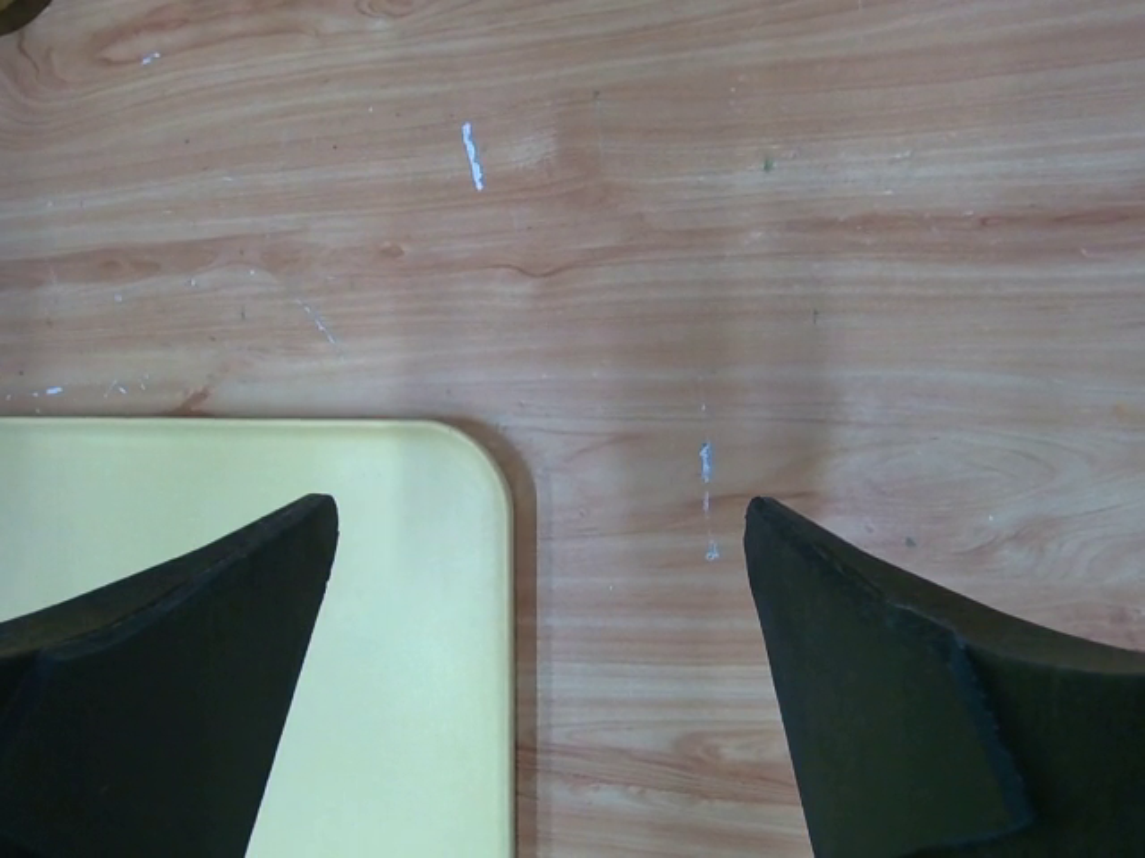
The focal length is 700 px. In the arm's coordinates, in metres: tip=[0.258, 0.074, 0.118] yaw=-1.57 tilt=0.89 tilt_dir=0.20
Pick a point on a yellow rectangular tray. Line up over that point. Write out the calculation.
Yellow rectangular tray: pixel (376, 485)
Where the gripper would land: (616, 480)
Offset right in the picture ≈ -0.094 m
Offset up in the picture ≈ -0.005 m
Picture right, in the arm's axes = (cos(yaw), sin(yaw)) = (cos(-1.57), sin(-1.57)) = (0.001, -1.000)
Picture up, in the arm's axes = (-sin(yaw), cos(yaw)) = (1.000, 0.001)
Move = offset right × picture right + offset up × picture up = -0.094 × (0.001, -1.000) + (-0.005) × (1.000, 0.001) = (-0.005, 0.094) m
New position = tip + move = (0.258, 0.074) + (-0.005, 0.094) = (0.253, 0.168) m
Distance to move = √((-0.005)² + 0.094²) = 0.094 m
Lined up already (within 0.02 m)? 0.094 ≥ 0.02, so no
